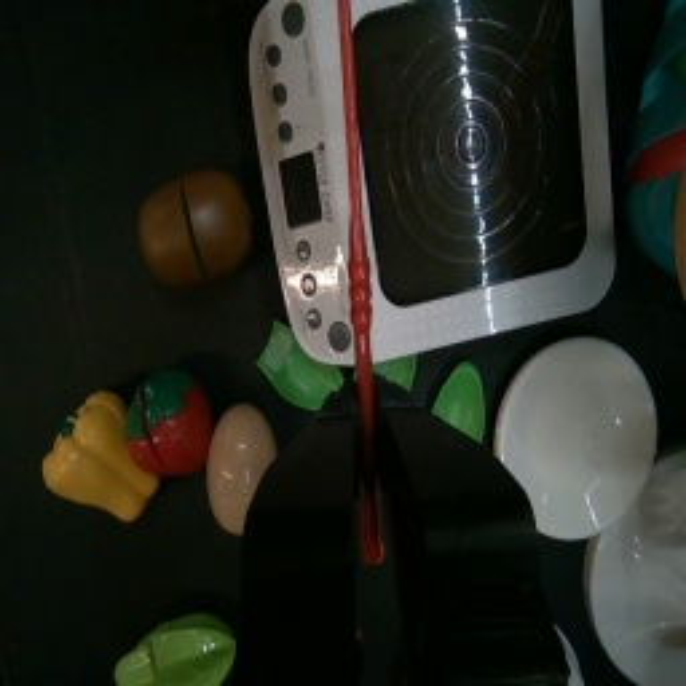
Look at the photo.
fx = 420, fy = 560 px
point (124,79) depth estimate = 0.252 metres
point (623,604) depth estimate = 0.289 metres
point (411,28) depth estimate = 0.223 metres
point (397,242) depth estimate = 0.238 metres
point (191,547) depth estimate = 0.281 metres
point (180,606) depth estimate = 0.285 metres
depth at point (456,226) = 0.238 metres
